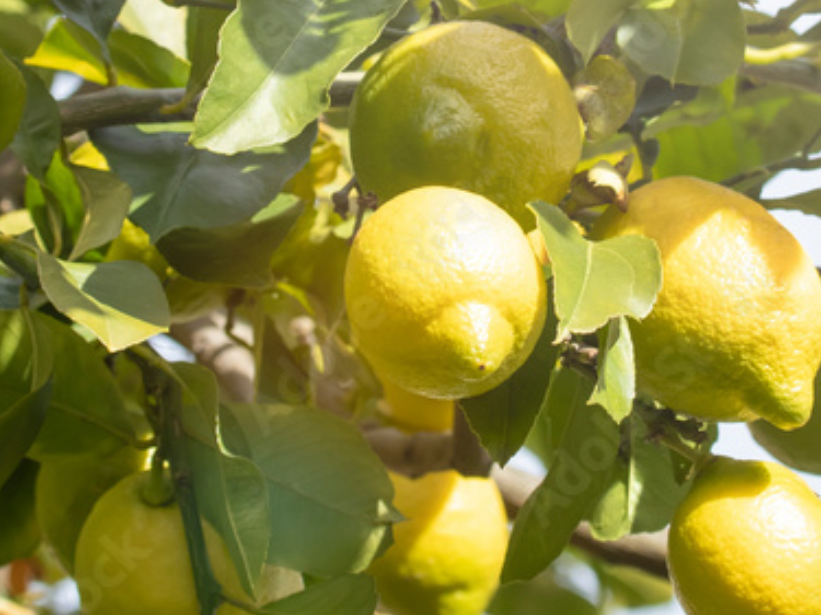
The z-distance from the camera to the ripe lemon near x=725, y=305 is 505 mm.
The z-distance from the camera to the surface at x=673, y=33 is 523 mm.
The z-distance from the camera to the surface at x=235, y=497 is 525 mm.
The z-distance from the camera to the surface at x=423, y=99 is 511 mm.
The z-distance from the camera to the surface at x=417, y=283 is 472 mm.
